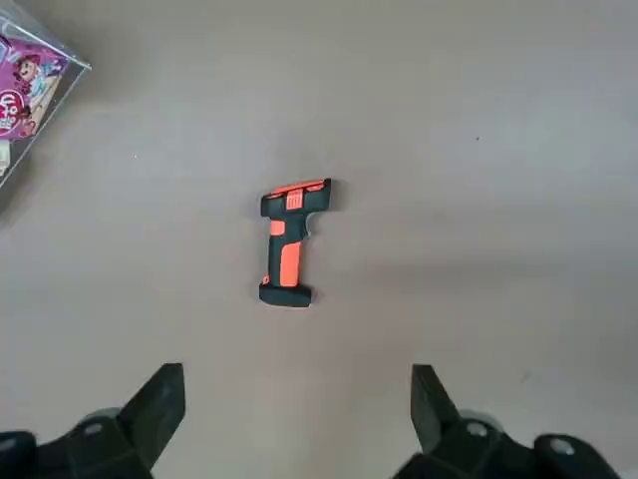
**Question:** how far left or right do the fingers have to go to be in line with the black-and-orange scanner at pixel (289, 243)
(Unit: millimetres) Just the number. Count left as positive.
**Answer:** +43

**Question:** How much does the wrist need to advance for the fingertips to be even with the black-and-orange scanner at pixel (289, 243) (millimetres)? Just the number.
**Answer:** 396

**Question:** wrist view, how much up or down to line the jaws with the black-and-orange scanner at pixel (289, 243) (millimetres)? Just the number. Count down as positive.
**Answer:** -2

